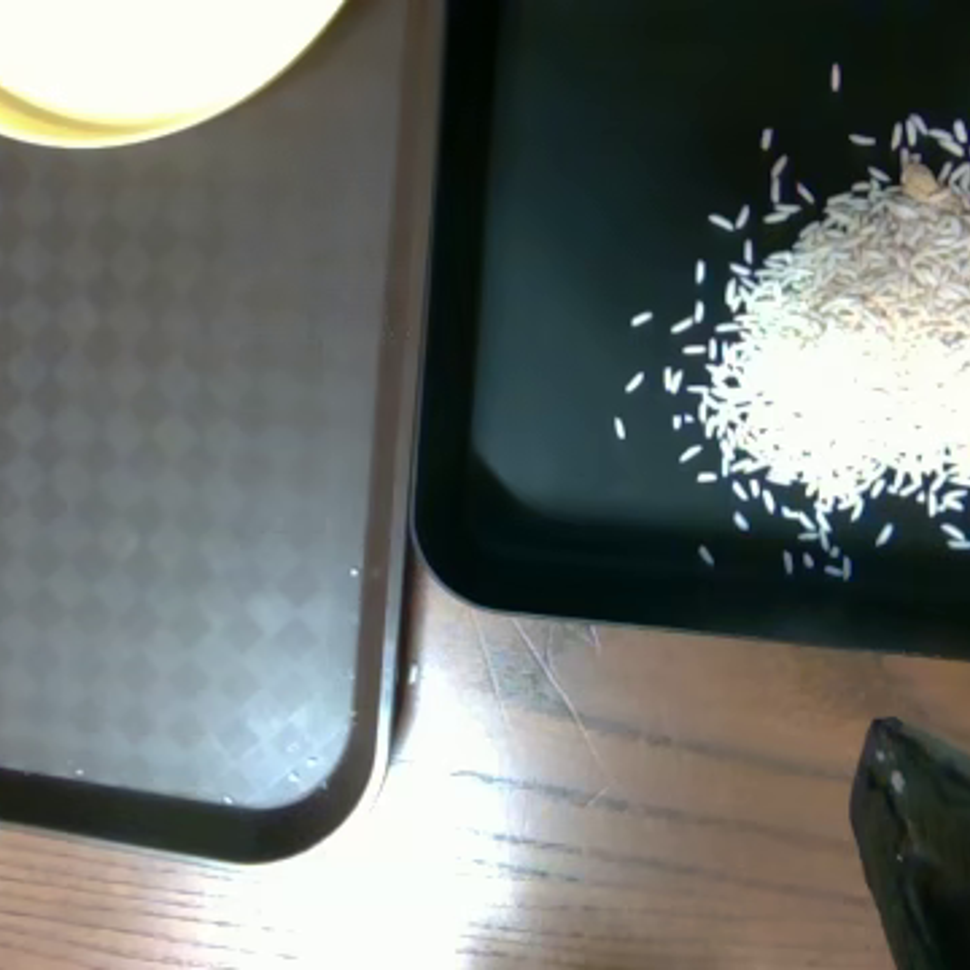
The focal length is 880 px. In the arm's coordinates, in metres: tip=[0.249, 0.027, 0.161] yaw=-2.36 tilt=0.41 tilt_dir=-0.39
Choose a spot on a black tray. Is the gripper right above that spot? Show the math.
Black tray: at (612, 98)
Spot straight below the gripper: (499, 573)
Offset right in the picture ≈ 0.031 m
Offset up in the picture ≈ 0.136 m
Picture right, in the arm's axes = (cos(yaw), sin(yaw)) = (cos(-2.36), sin(-2.36)) = (-0.710, -0.704)
Picture up, in the arm's axes = (-sin(yaw), cos(yaw)) = (0.704, -0.710)
Move = offset right * picture right + offset up * picture up = 0.031 * (-0.710, -0.704) + 0.136 * (0.704, -0.710) = (0.074, -0.118) m
Target = tip + move = (0.249, 0.027) + (0.074, -0.118) = (0.323, -0.091) m
Length of the move = sqrt(0.074^2 + (-0.118)^2) = 0.139 m
Lined up (within 0.02 m)? 0.139 >= 0.02, so no
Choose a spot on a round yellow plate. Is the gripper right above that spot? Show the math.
Round yellow plate: at (68, 71)
Spot straight below the gripper: (499, 573)
Offset right in the picture ≈ -0.136 m
Offset up in the picture ≈ 0.153 m
Picture right, in the arm's axes = (cos(yaw), sin(yaw)) = (cos(-2.36), sin(-2.36)) = (-0.710, -0.704)
Picture up, in the arm's axes = (-sin(yaw), cos(yaw)) = (0.704, -0.710)
Move = offset right * picture right + offset up * picture up = -0.136 * (-0.710, -0.704) + 0.153 * (0.704, -0.710) = (0.204, -0.013) m
Target = tip + move = (0.249, 0.027) + (0.204, -0.013) = (0.453, 0.014) m
Length of the move = sqrt(0.204^2 + (-0.013)^2) = 0.204 m
Lined up (within 0.02 m)? 0.204 >= 0.02, so no
